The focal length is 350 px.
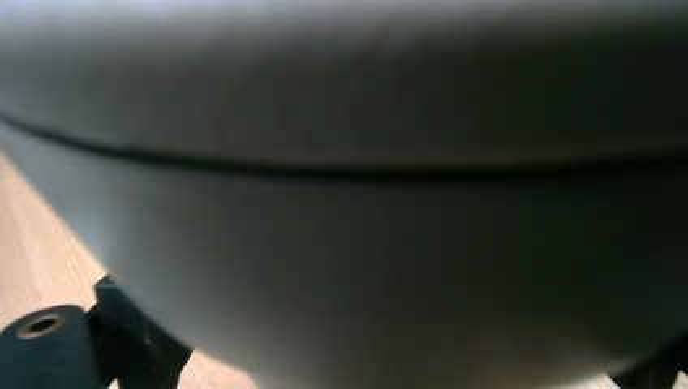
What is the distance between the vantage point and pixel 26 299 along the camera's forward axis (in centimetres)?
18.0

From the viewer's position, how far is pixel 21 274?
192 mm

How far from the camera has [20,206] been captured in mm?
233

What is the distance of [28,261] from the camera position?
198 millimetres

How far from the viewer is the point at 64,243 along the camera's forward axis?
0.21 metres

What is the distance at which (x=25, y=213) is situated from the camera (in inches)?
9.01

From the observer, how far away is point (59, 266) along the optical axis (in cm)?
19.4
